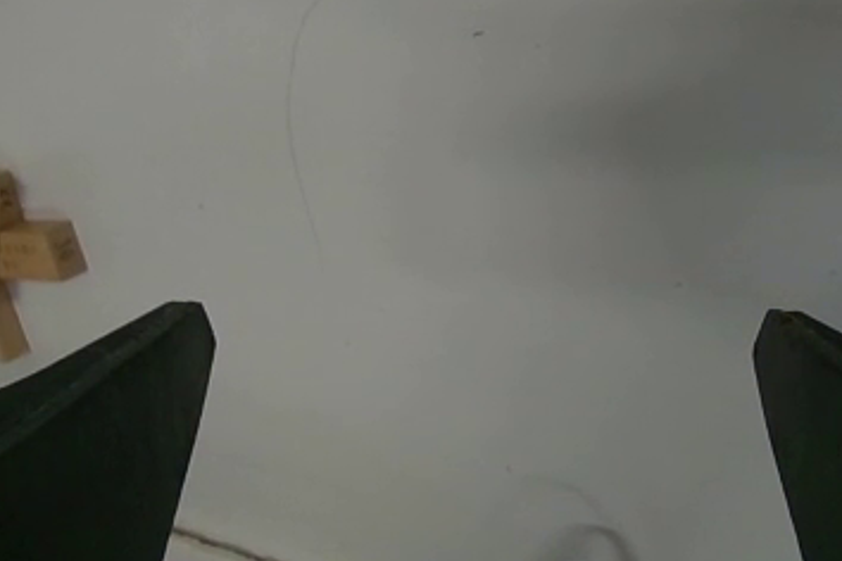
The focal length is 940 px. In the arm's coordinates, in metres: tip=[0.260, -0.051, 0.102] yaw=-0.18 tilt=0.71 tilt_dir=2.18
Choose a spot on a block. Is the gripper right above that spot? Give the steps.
Block: at (39, 248)
Spot straight below the gripper: (719, 134)
Offset right in the picture ≈ -0.297 m
Offset up in the picture ≈ -0.098 m
Picture right, in the arm's axes = (cos(yaw), sin(yaw)) = (cos(-0.18), sin(-0.18)) = (0.984, -0.179)
Picture up, in the arm's axes = (-sin(yaw), cos(yaw)) = (0.179, 0.984)
Move = offset right · picture right + offset up · picture up = -0.297 · (0.984, -0.179) + (-0.098) · (0.179, 0.984) = (-0.310, -0.043) m
Goal = tip + move = (0.260, -0.051) + (-0.310, -0.043) = (-0.050, -0.094) m
Distance to move = √((-0.310)² + (-0.043)²) = 0.313 m
Lined up (within 0.02 m)? 0.313 ≥ 0.02, so no
